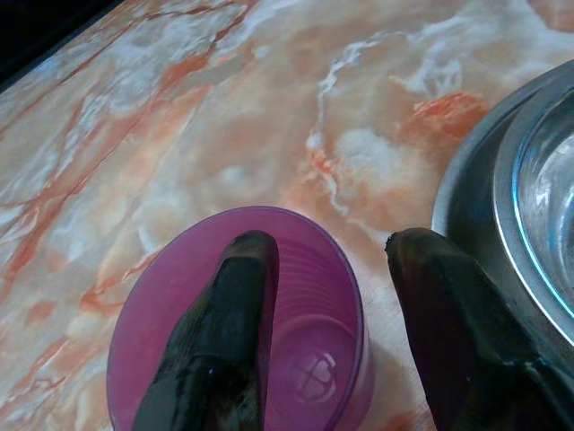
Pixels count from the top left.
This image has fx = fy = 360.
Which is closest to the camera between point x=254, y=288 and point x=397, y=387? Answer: Between point x=254, y=288 and point x=397, y=387, the one closer to the camera is point x=254, y=288.
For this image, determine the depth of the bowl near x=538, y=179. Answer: Measured from the camera, the bowl near x=538, y=179 is 5.4 inches away.
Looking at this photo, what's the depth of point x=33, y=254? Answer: The distance from the camera to point x=33, y=254 comes out to 11.2 inches.
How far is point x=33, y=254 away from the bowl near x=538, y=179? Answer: From point x=33, y=254 to the bowl near x=538, y=179 it is 13.4 inches.
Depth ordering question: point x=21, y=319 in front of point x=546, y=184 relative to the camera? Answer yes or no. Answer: No
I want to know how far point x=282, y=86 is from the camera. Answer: From the viewpoint of this photo, point x=282, y=86 is 11.0 inches away.
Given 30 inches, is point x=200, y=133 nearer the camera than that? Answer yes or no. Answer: Yes
